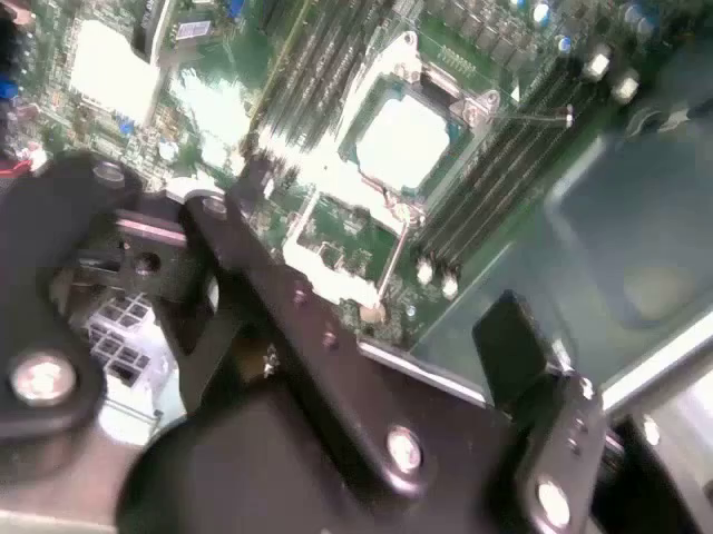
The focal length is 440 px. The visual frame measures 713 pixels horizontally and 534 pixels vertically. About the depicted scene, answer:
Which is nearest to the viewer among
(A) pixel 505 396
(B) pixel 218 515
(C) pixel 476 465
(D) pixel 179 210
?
(B) pixel 218 515

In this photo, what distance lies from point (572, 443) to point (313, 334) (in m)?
0.05

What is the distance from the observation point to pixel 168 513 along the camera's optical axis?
4.8 centimetres

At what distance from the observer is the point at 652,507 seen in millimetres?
89

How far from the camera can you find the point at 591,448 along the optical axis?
83 millimetres

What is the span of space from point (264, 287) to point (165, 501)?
0.04 m

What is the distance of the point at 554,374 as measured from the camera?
113 millimetres

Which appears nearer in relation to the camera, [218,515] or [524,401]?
[218,515]

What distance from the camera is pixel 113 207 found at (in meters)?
0.08

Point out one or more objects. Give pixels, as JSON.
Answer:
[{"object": "cpu", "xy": [403, 140]}]

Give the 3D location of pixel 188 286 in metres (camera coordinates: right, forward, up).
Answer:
(-0.036, 0.097, -0.005)

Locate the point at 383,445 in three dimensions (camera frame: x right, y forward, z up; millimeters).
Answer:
(4, 60, -25)

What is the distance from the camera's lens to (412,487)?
5.8cm

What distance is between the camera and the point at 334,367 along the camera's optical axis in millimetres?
69

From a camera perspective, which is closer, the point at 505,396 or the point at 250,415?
the point at 250,415

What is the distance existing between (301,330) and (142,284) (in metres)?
0.04

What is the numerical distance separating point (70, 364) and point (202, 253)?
0.04m

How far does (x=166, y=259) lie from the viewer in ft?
0.30
